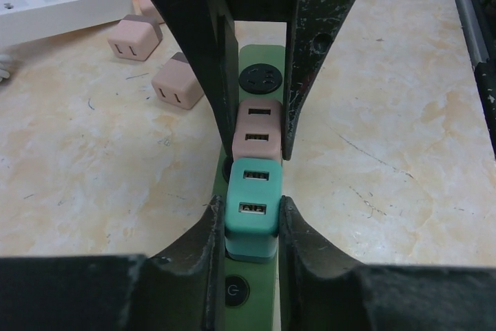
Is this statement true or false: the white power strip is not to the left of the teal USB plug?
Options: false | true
false
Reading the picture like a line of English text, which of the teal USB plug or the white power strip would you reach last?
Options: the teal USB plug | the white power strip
the teal USB plug
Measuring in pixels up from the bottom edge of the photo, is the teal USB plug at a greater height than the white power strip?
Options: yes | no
no
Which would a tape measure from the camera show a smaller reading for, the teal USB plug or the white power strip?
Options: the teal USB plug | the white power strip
the teal USB plug
